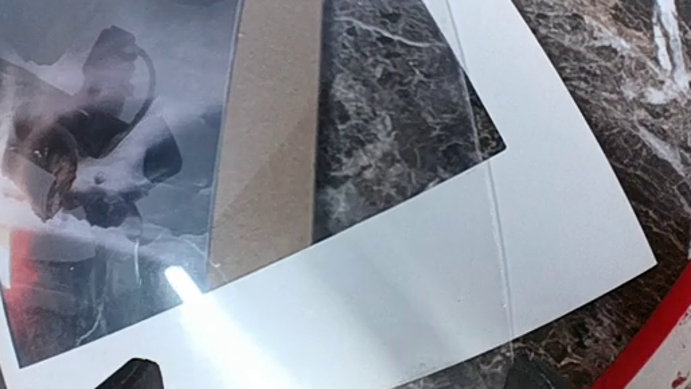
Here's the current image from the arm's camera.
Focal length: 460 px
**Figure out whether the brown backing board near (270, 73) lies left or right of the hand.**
Confirmed: left.

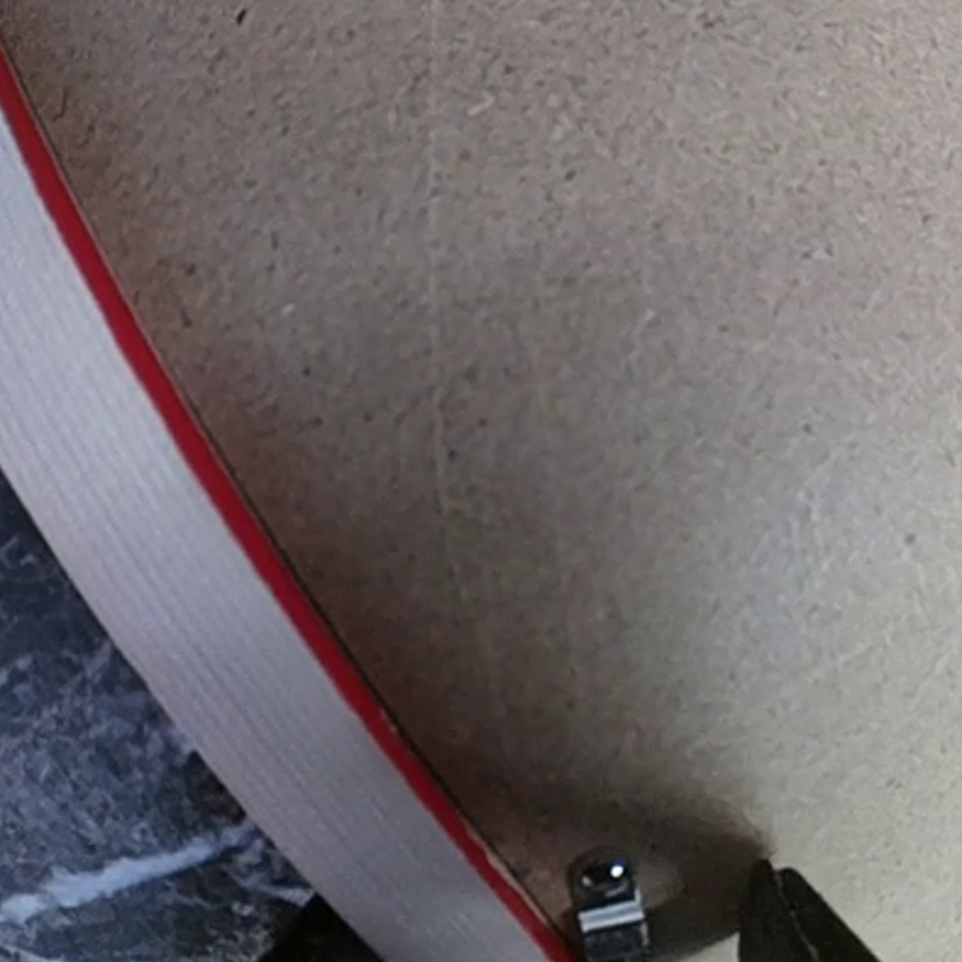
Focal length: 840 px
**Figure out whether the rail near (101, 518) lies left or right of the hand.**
Confirmed: left.

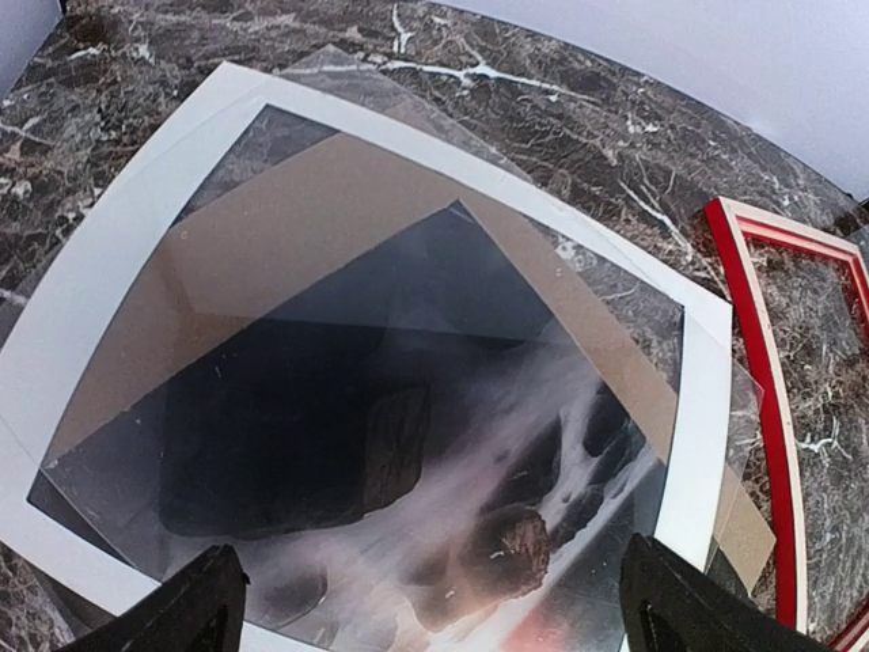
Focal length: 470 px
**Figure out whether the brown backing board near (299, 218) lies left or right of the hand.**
Confirmed: left.

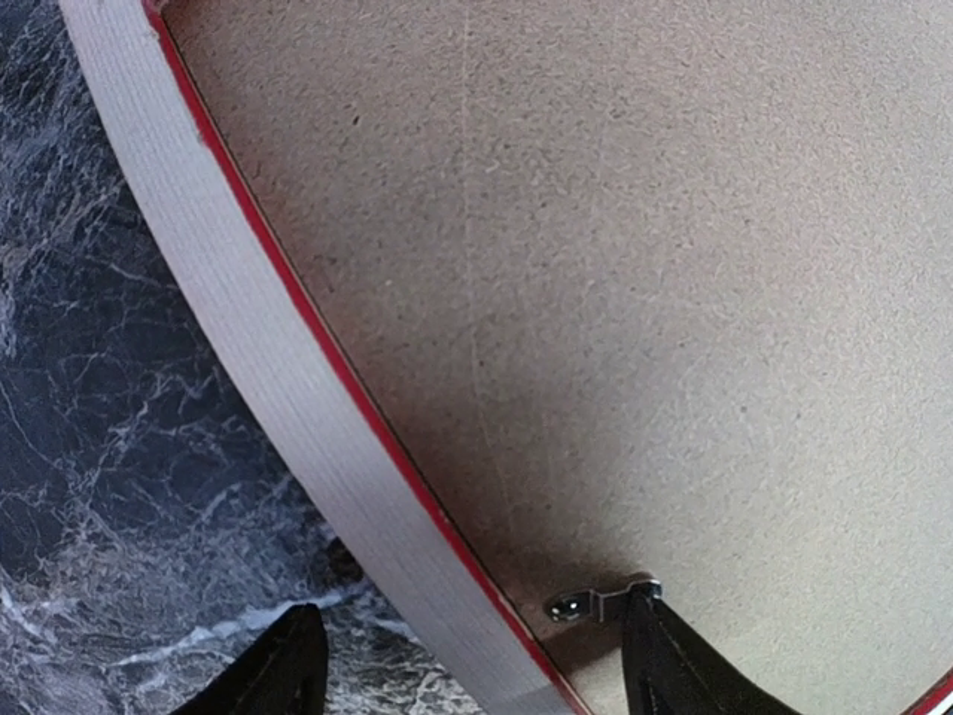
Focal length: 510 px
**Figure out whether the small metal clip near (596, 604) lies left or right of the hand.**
Confirmed: right.

